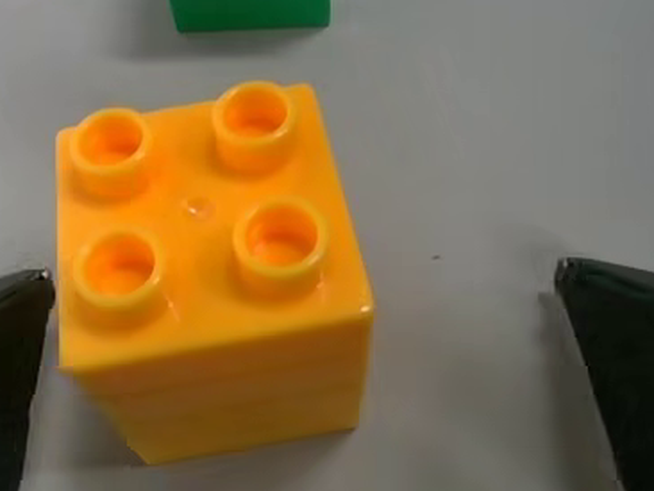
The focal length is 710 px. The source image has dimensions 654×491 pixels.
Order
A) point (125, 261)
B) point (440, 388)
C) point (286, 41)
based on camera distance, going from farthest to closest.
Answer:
1. point (286, 41)
2. point (440, 388)
3. point (125, 261)

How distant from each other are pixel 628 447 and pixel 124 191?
65 millimetres

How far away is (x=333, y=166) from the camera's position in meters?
0.086

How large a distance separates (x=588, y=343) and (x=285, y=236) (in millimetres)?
41

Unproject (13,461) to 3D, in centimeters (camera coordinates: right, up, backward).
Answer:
(-3.8, -2.6, -8.0)

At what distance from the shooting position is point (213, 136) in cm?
8.9

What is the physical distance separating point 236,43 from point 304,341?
8.3 centimetres

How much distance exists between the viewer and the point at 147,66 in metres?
0.138

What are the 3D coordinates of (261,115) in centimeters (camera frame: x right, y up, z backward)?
(-0.9, 1.7, -9.0)

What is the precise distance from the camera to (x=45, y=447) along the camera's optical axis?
95mm

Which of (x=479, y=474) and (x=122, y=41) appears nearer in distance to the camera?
(x=479, y=474)

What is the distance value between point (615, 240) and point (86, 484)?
87 millimetres

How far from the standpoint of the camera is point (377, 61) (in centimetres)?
13.7

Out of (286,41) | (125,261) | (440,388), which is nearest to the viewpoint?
(125,261)

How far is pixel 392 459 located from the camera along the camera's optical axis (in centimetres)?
9.6

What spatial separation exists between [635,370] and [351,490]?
38 millimetres

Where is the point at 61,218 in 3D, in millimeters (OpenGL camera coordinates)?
(-32, 3, -81)

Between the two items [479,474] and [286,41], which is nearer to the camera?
[479,474]

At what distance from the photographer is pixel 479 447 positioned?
0.318ft

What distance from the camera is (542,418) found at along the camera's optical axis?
0.099 m

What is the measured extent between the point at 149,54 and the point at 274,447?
0.277 feet

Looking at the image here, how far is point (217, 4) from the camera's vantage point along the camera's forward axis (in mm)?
135

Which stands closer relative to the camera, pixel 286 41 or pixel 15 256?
pixel 15 256
